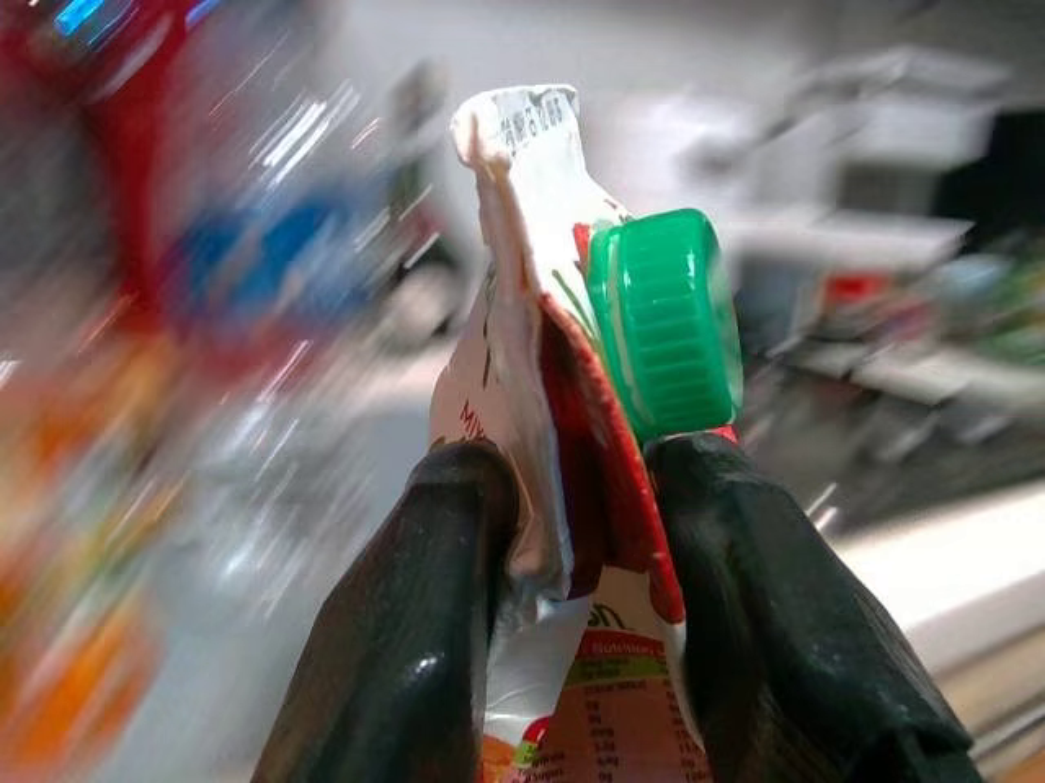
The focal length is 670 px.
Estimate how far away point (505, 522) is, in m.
0.076
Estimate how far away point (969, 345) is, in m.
0.830
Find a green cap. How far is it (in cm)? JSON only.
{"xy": [668, 320], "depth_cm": 7.4}
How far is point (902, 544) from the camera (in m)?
0.346
